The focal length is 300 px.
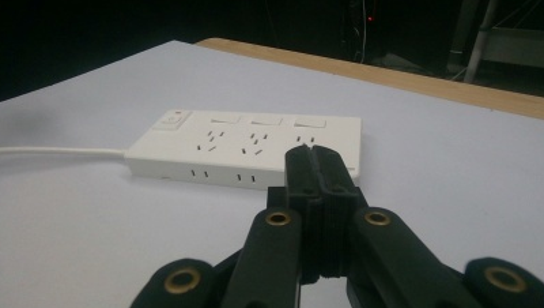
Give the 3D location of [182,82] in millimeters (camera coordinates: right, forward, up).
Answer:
(-137, 455, 110)

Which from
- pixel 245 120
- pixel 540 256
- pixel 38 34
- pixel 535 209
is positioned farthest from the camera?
pixel 38 34

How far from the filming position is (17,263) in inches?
8.60

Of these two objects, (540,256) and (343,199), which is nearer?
(343,199)

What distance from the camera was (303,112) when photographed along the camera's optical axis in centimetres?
34.8

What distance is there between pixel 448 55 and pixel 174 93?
1.594 meters

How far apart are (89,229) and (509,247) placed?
30.7cm

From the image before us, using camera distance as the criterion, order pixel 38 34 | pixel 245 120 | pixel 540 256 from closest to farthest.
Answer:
pixel 540 256, pixel 245 120, pixel 38 34

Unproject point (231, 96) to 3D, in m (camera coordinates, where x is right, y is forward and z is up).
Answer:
(-0.054, 0.401, 0.078)

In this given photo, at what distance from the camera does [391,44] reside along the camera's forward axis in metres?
1.851

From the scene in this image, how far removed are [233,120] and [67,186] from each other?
0.170 metres

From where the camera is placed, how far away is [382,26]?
1868 millimetres

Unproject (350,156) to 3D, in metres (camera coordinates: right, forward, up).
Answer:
(0.064, 0.241, -0.002)

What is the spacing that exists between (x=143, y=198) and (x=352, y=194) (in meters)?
0.229

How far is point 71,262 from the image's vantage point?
215 millimetres

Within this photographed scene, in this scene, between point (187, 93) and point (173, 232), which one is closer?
point (173, 232)

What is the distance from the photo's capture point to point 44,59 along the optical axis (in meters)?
0.634

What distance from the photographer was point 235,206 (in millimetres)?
243

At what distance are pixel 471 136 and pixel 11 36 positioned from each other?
795mm

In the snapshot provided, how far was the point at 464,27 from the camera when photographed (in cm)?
147.5

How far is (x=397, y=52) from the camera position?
1819mm

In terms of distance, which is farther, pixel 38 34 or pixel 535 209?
pixel 38 34

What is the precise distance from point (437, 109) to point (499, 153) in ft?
0.275
